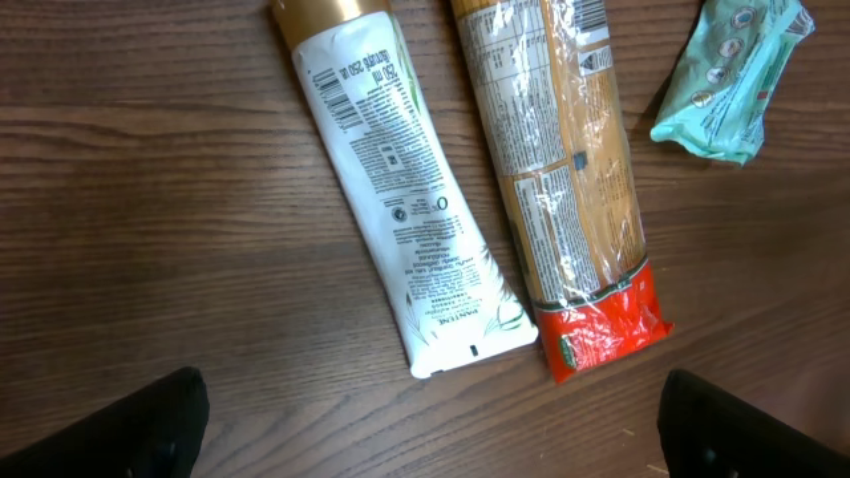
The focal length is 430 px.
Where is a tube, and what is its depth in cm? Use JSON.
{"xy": [461, 318], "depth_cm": 22.5}
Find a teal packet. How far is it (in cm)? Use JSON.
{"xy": [751, 31], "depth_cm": 26.0}
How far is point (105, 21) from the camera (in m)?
0.180
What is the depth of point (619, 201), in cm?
25.0
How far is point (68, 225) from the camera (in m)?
0.190
